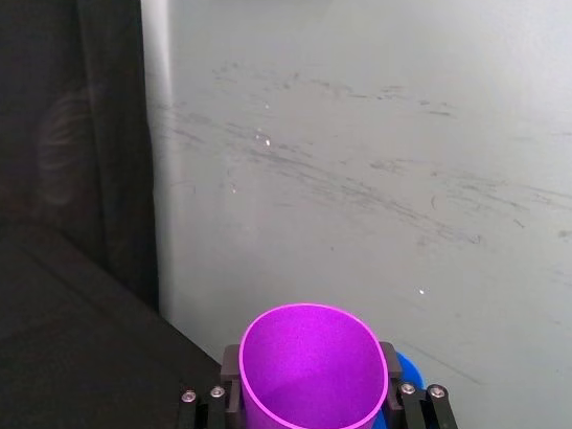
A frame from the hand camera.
(1) Which has the larger depth value, pixel <47, 267> or pixel <174, 179>?
Solution: pixel <174, 179>
(2) Find the distance between pixel <508, 386> and the camera. Use meters.
Solution: 0.506 meters
(3) From the camera's point of view, is pixel <370, 24> or pixel <101, 81> farther away?
Solution: pixel <101, 81>
(4) hey which is further back, pixel <555, 145> or pixel <265, 175>
Solution: pixel <265, 175>
(5) Find the real distance, not the image one, between pixel <47, 267> and pixel <174, 179>. Use meters.
Solution: 0.390 meters
